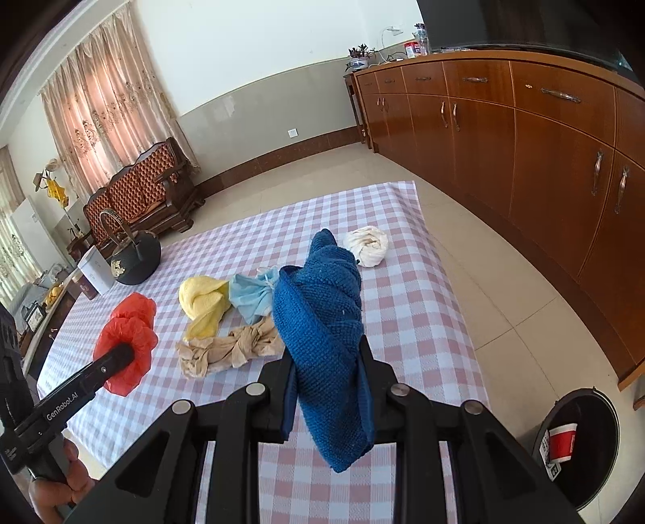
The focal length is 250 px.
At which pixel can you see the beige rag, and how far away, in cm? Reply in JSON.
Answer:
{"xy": [230, 349], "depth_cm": 21.4}

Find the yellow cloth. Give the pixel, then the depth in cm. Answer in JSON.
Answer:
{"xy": [206, 302], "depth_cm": 24.7}

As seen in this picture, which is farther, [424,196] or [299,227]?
[424,196]

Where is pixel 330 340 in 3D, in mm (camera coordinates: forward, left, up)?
(96, -2, -25)

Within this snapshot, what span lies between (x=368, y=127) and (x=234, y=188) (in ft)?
4.781

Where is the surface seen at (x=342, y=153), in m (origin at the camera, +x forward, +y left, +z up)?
(2.210, -0.171, 1.215)

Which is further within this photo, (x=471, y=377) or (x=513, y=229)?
(x=513, y=229)

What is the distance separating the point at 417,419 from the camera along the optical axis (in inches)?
2.36

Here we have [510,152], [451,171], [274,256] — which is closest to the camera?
[274,256]

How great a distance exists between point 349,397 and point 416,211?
36.2cm

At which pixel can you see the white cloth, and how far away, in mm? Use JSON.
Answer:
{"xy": [369, 244], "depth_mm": 279}

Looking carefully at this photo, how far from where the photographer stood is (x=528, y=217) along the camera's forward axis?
0.644m

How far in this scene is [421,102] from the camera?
0.961 m

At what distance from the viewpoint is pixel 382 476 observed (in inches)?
5.01

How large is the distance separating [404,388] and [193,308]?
24.5cm

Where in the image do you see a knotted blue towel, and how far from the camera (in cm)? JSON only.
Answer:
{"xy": [323, 323], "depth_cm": 10.3}

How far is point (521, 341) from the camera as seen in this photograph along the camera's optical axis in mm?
546

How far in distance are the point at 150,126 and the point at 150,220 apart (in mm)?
1107

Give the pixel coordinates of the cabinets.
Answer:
[524,141]

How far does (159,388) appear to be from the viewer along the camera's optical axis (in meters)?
0.234

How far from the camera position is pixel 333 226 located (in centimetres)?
36.9

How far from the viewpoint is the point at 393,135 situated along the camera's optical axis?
147.5cm
